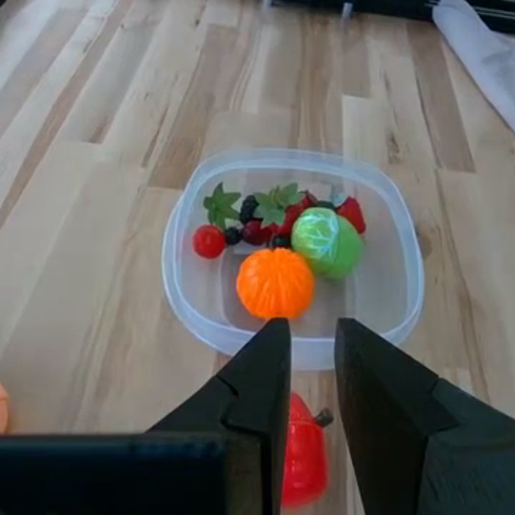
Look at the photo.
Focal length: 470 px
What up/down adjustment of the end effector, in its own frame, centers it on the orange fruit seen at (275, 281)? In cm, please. The up/down move of the end effector in its own frame that lines it up with the orange fruit seen at (275, 281) is 6.0 cm down.
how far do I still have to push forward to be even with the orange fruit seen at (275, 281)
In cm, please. The approach-axis offset between the TCP and the orange fruit seen at (275, 281) is 18.6 cm.
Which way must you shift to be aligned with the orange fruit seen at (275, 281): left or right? With the gripper as reference, the orange fruit seen at (275, 281) sits to the left.
